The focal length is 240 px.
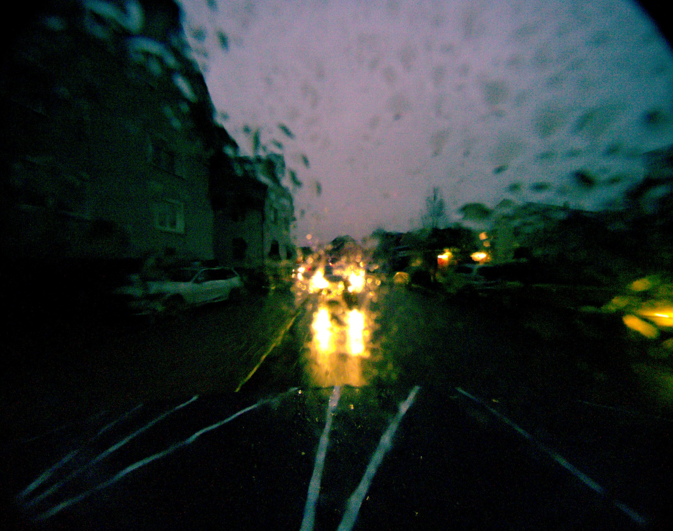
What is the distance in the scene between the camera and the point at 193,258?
10.2 meters

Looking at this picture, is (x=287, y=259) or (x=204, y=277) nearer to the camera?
(x=204, y=277)

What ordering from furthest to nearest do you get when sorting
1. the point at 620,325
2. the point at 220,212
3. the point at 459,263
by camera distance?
1. the point at 459,263
2. the point at 220,212
3. the point at 620,325

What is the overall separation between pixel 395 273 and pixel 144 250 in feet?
105

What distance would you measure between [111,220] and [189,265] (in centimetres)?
321

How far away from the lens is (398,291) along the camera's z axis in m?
15.2

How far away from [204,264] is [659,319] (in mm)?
13529

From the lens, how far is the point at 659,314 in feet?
13.8

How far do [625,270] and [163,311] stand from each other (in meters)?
15.6

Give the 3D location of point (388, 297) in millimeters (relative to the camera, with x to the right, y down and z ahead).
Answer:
(2596, 1520, 12184)

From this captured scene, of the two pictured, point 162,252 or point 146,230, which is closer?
point 146,230

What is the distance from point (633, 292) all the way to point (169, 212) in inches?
530

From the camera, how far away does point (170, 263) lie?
9025 mm

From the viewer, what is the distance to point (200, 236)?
34.8 feet

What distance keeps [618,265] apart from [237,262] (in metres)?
19.8

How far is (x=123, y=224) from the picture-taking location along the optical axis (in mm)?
7405

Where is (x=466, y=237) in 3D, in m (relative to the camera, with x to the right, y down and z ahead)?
(25.01, -5.94, 45.86)

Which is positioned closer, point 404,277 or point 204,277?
point 204,277

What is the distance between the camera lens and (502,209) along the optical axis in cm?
3146

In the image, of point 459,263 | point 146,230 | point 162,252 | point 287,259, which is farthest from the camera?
point 287,259

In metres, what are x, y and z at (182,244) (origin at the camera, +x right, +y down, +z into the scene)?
(-6.36, -0.97, 9.66)

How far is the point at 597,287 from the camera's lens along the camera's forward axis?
5022mm

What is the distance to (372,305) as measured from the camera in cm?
978
